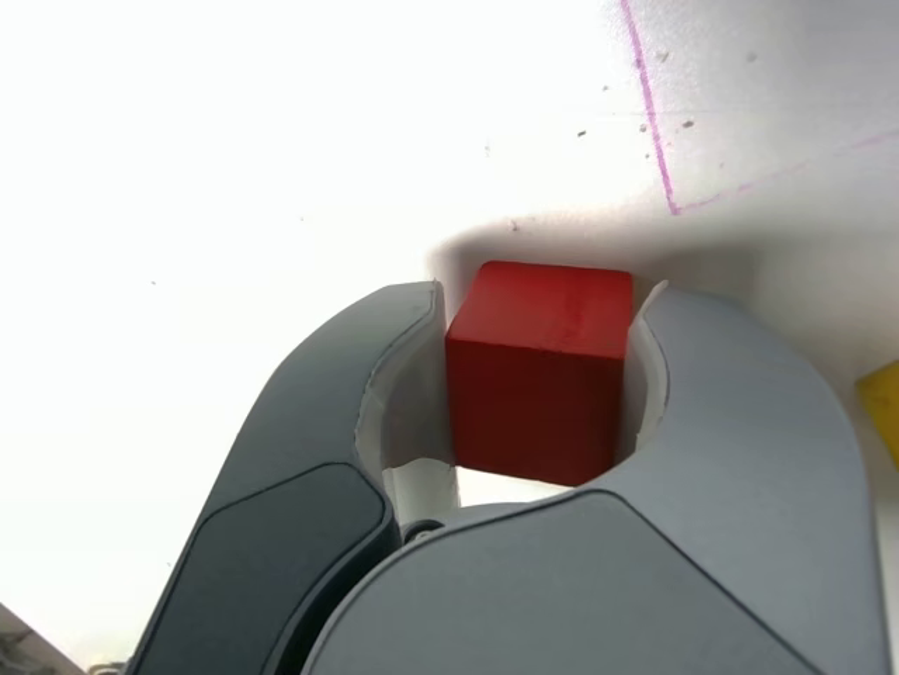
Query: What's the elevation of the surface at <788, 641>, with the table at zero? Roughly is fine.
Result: 102mm
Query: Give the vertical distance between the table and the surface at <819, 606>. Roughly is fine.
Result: 98mm
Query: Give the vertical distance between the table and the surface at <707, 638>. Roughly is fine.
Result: 104mm
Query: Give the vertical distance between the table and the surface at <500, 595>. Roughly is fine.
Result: 104mm
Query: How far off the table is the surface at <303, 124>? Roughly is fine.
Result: 0mm
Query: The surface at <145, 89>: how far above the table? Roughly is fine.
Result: 0mm
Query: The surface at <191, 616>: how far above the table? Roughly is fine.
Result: 112mm
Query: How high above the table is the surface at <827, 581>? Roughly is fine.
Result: 96mm
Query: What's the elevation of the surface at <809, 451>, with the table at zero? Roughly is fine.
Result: 78mm
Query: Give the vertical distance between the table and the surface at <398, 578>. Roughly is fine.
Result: 105mm
